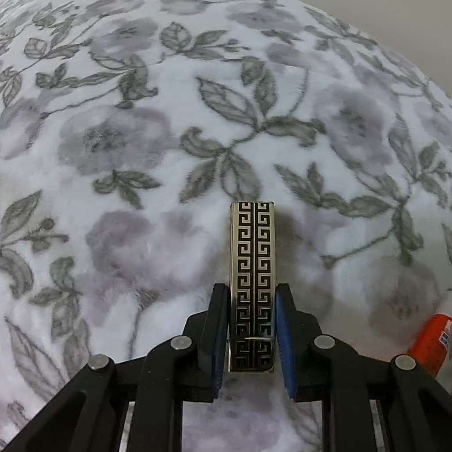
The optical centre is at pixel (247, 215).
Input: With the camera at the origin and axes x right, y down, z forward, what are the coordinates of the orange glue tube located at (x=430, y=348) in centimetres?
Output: [10.8, 7.4, 12.0]
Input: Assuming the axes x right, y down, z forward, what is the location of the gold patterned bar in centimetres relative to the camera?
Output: [0.2, 1.9, 11.9]
